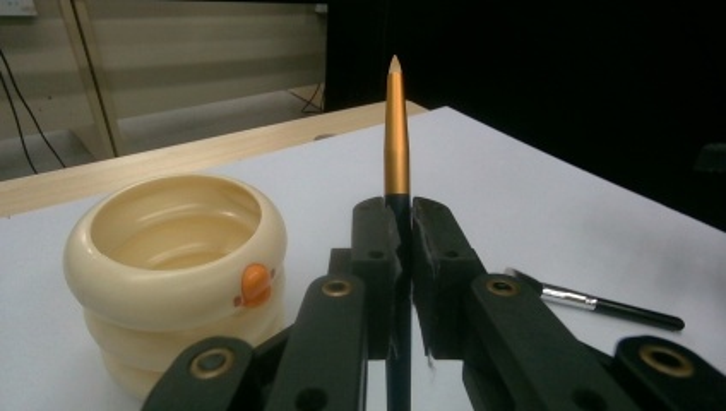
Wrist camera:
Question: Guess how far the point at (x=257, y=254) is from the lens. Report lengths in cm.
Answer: 17.6 centimetres

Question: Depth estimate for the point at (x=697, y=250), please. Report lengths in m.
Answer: 0.404 metres

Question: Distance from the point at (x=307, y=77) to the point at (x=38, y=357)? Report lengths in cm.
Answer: 179.5 centimetres

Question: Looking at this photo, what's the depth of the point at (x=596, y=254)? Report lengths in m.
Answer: 0.376 metres

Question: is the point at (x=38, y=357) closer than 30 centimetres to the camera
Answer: Yes

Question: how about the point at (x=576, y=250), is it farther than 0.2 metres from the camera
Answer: Yes

